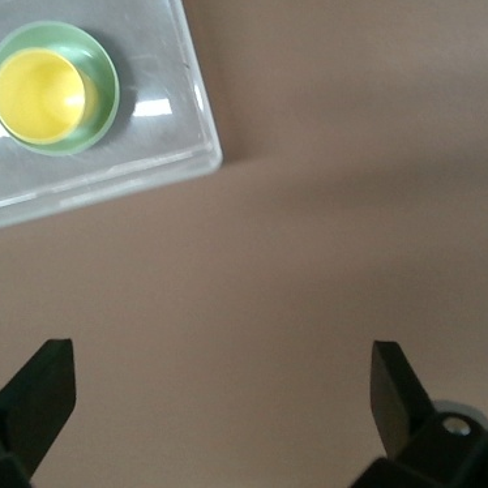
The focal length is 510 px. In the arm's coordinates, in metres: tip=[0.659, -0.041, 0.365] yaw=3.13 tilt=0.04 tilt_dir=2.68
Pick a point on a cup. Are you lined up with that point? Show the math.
Cup: at (39, 95)
Going straight down, the gripper lands at: (232, 204)
Offset right in the image: about -0.166 m
Offset up in the image: about 0.111 m
Image right, in the arm's axes = (cos(yaw), sin(yaw)) = (cos(3.13), sin(3.13)) = (-1.000, 0.012)
Image up, in the arm's axes = (-sin(yaw), cos(yaw)) = (-0.012, -1.000)
Move = offset right * image right + offset up * image up = -0.166 * (-1.000, 0.012) + 0.111 * (-0.012, -1.000) = (0.165, -0.113) m
Goal = tip + move = (0.659, -0.041) + (0.165, -0.113) = (0.824, -0.154) m
Length of the move = sqrt(0.165^2 + (-0.113)^2) = 0.200 m
Lined up (within 0.02 m)? 0.200 >= 0.02, so no
